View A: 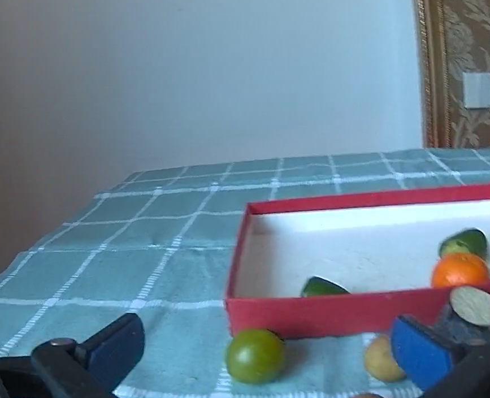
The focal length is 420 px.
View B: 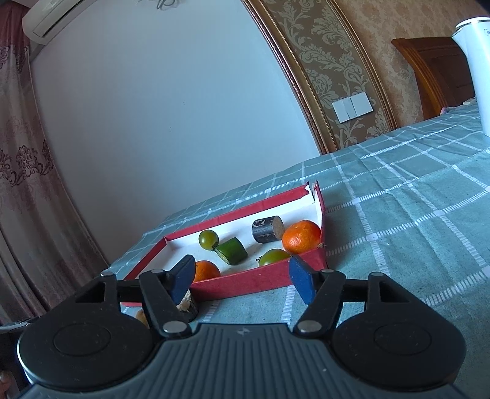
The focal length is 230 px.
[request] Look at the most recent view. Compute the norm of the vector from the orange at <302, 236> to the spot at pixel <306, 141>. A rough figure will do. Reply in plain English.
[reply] 30 inches or so.
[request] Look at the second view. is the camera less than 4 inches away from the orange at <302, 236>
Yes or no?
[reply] No
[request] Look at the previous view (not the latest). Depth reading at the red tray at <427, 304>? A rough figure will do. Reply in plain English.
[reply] It's 9 inches away.
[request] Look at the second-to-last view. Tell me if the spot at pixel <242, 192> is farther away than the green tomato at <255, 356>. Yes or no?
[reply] Yes
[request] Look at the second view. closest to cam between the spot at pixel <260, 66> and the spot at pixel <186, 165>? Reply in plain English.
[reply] Going with the spot at pixel <260, 66>.
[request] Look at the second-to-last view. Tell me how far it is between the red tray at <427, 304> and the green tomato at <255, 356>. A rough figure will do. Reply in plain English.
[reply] Estimated: 4 inches.
